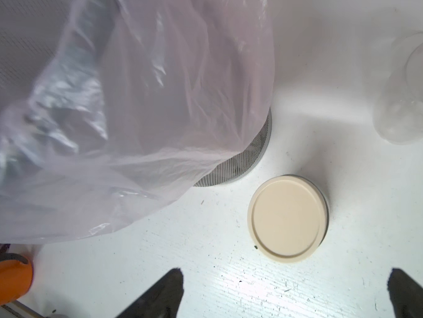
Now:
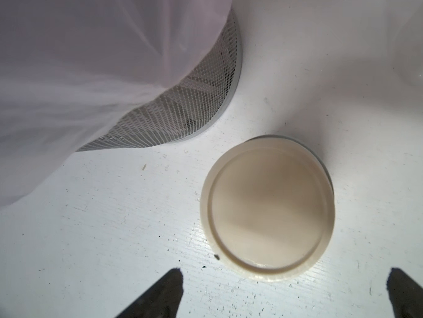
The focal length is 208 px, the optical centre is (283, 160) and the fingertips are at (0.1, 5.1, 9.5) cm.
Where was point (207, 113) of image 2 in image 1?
[249, 163]
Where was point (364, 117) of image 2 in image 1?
[358, 162]
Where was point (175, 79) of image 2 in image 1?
[244, 148]
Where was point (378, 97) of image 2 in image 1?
[366, 148]
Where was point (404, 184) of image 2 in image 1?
[394, 212]
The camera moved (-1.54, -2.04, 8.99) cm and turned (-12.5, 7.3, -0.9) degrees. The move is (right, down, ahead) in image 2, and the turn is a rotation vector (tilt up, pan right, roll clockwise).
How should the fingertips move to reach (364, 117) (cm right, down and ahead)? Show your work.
Same point in image 1: (358, 162)
Lens distortion: small
Corrected for the turn = (358, 162) rotated by (12.5, -7.3, 0.9) degrees = (331, 118)
Parallax in x = 331 − 364 = -33 px
Pixels from centre = 331 − 283 = 48 px
Depth = (focal length × move right − pixels from centre × move ahead) ÷ parallax = (208 × (-1.54) − 48 × 8.99) ÷ (-33) = (-320.32 − 431.52) ÷ (-33) = -751.84 ÷ (-33) = 22.8 cm
Right of the camera ≈ 8.8 cm
Down from the camera ≈ -4.4 cm
Offset = (right, down, depth) − fingertips = (8.8, -4.4, 22.8) − (0.1, 5.1, 9.5) = (8.7, -9.5, 13.3) cm
If I closed now, would that point be between the fingertips? no
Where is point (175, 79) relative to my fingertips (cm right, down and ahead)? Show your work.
Same point in image 1: (244, 148)
Lens distortion: small
Corrected for the turn = (244, 148) rotated by (12.5, -7.3, 0.9) degrees = (214, 99)
Parallax in x = 214 − 175 = 39 px
Pixels from centre = 214 − 283 = -69 px
Depth = (focal length × move right − pixels from centre × move ahead) ÷ parallax = (208 × (-1.54) − (-69) × 8.99) ÷ 39 = (-320.32 − (-620.31)) ÷ 39 = 299.99 ÷ 39 = 7.7 cm
Right of the camera ≈ -4.0 cm
Down from the camera ≈ -2.8 cm
Offset = (right, down, depth) − fingertips = (-4.0, -2.8, 7.7) − (0.1, 5.1, 9.5) = (-4.1, -7.9, -1.8) cm
If I closed now, would that point be between the fingertips? no
